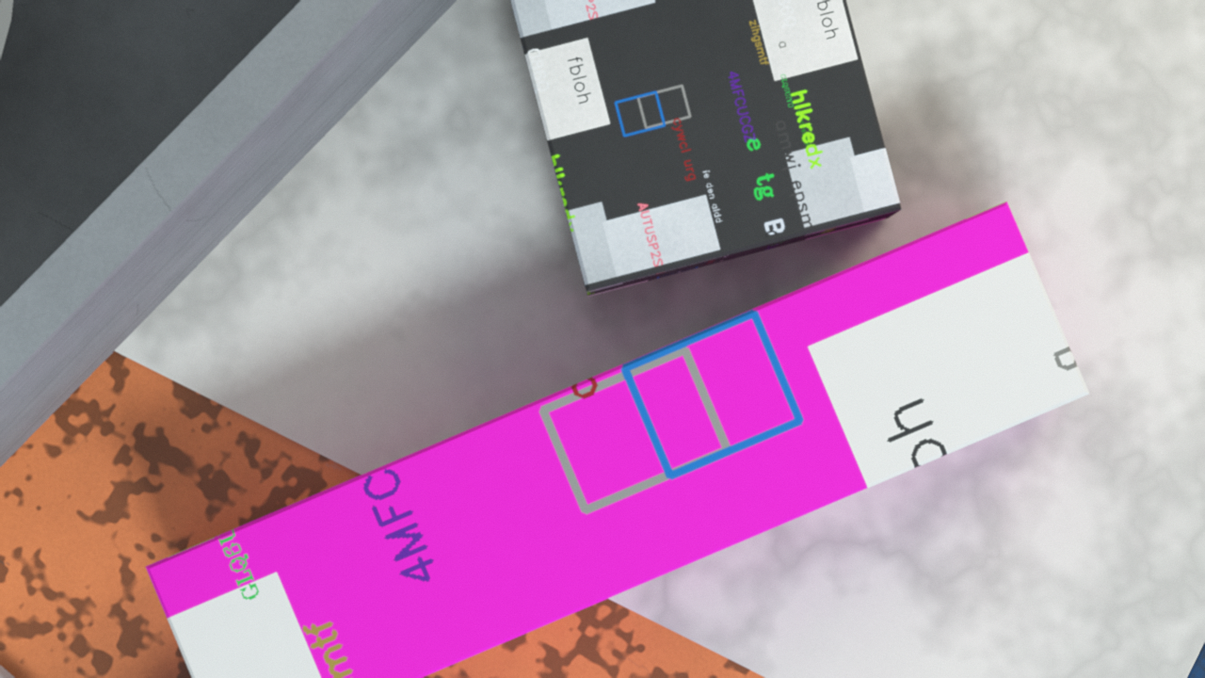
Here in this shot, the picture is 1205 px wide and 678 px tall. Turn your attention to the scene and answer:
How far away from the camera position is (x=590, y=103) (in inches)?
22.12

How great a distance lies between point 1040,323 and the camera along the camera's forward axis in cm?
55.3

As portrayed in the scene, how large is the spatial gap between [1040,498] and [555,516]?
11.9 centimetres

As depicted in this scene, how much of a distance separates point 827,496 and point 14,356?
17.7cm

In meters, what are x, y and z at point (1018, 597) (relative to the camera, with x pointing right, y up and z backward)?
(0.097, -0.061, -0.587)

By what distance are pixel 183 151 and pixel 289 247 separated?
7.8 cm

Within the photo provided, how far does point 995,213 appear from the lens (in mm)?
553

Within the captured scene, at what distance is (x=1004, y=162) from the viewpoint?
0.590 metres

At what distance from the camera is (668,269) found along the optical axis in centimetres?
56.2

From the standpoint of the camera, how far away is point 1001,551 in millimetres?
588

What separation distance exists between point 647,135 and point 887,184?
55mm

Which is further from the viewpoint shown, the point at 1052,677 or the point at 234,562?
the point at 1052,677

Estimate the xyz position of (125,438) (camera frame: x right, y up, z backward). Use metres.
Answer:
(-0.112, -0.023, -0.589)

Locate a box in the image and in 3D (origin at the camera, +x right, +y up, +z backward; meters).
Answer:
(634,469), at (0.007, -0.029, -0.552)

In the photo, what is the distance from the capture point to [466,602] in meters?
0.551

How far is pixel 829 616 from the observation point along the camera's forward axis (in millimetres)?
587
